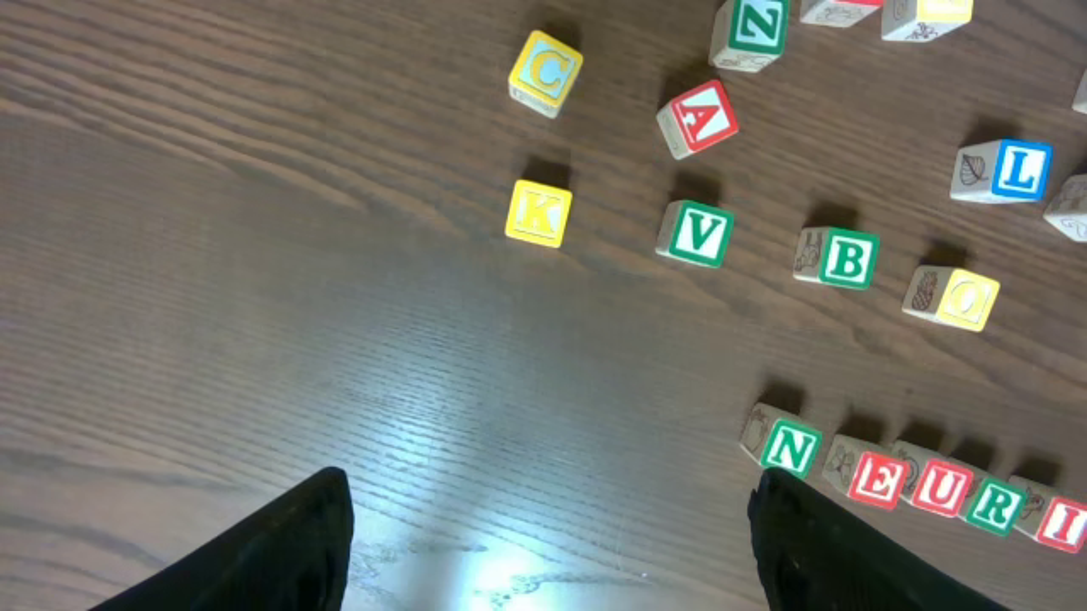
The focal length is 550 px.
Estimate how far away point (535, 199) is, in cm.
28.7
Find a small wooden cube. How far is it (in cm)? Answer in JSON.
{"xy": [953, 294], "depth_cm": 30.4}
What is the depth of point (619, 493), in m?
0.341
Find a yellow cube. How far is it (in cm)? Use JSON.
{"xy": [540, 202], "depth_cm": 28.7}
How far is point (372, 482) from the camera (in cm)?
33.3
